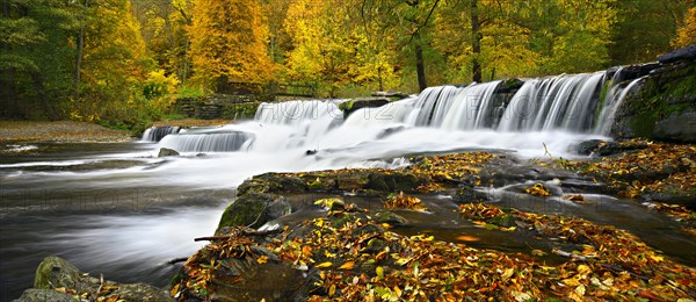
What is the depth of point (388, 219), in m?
3.993
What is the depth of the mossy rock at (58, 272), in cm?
272.7
